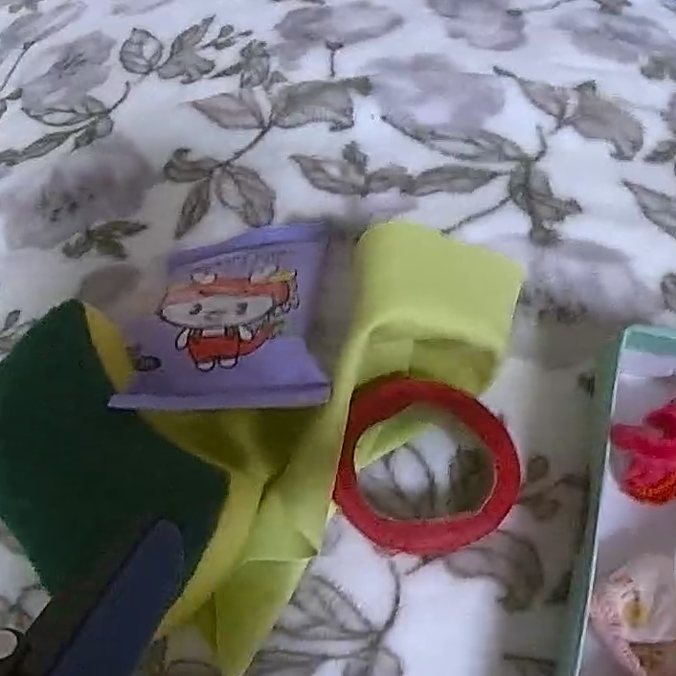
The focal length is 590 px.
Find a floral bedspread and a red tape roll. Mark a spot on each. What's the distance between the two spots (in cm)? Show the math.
Floral bedspread: at (5, 136), depth ≈ 24.2 cm
Red tape roll: at (388, 395), depth ≈ 17.6 cm
Offset across the image ≈ 25.2 cm
Depth offset = 24.2 - 17.6 = 6.6 cm
Total distance = √(offset across the image² + depth offset²) = √(25.2² + 6.6²) = 26.0 cm
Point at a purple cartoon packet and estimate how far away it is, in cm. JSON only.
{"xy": [223, 339], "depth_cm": 15.2}
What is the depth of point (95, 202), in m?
0.226
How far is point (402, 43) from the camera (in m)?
0.274
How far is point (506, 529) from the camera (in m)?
0.183
